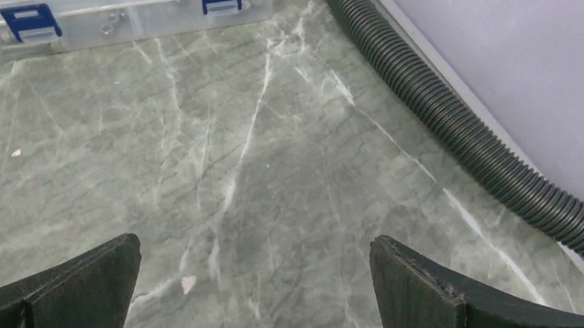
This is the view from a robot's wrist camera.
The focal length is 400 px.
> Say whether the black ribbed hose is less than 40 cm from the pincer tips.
yes
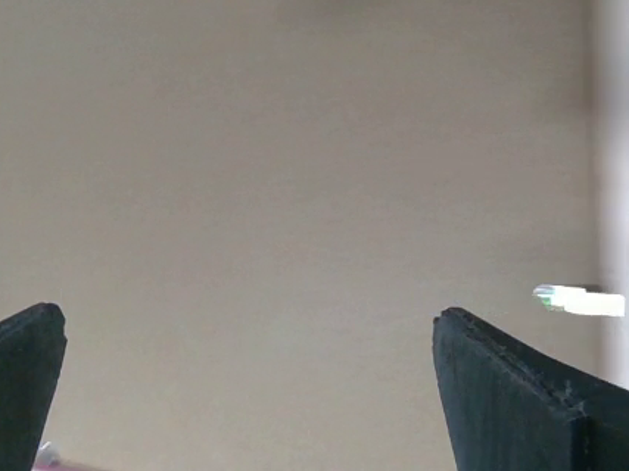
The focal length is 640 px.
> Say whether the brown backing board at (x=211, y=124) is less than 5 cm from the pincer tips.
no
